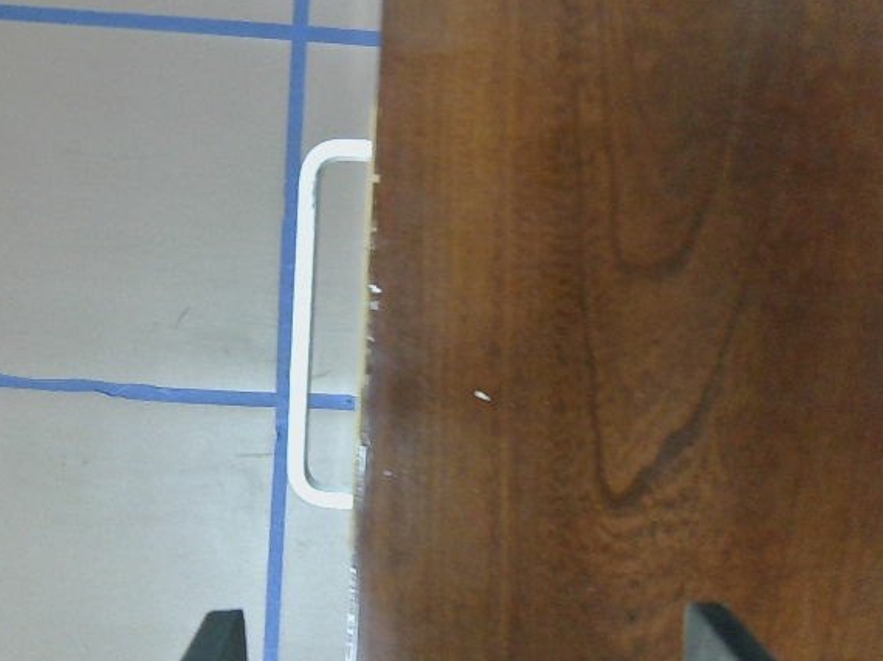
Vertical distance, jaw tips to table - 11.9 cm
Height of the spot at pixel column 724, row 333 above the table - 0.0 cm
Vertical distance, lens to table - 27.2 cm
